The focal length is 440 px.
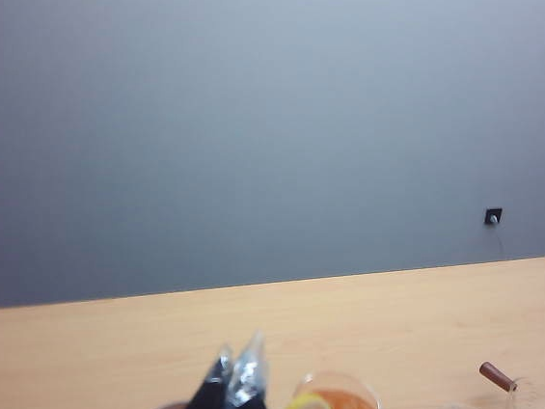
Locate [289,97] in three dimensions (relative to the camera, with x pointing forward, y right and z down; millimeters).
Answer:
(1755, 70, -429)

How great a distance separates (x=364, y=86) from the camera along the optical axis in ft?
5.984

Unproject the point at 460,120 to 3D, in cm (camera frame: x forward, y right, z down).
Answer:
(200.6, 86.1, -38.7)

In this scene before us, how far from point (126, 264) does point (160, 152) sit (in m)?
0.504

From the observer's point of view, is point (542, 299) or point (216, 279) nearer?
point (542, 299)

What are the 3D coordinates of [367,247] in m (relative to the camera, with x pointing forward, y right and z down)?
(2.167, 0.473, 0.213)

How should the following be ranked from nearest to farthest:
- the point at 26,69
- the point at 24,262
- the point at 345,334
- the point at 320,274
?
1. the point at 345,334
2. the point at 26,69
3. the point at 24,262
4. the point at 320,274

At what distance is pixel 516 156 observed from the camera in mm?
2157

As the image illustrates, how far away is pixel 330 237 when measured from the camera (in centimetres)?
208.5

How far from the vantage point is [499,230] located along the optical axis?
2305 mm

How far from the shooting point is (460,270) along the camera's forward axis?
92.7 centimetres

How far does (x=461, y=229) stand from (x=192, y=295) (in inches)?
71.74

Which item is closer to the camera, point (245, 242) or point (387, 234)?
point (245, 242)

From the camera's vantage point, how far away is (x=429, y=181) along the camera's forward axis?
211.1 cm

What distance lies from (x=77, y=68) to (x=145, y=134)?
31.5cm

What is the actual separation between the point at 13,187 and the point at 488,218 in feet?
7.115

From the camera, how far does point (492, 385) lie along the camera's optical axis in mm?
620

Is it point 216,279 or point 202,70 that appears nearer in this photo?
point 202,70

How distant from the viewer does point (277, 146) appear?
1.823 m

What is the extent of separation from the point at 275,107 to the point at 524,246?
1618 millimetres

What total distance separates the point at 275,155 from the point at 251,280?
60.0cm

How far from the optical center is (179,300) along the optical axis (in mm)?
807

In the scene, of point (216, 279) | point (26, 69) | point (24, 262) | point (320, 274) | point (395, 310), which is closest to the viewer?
point (395, 310)
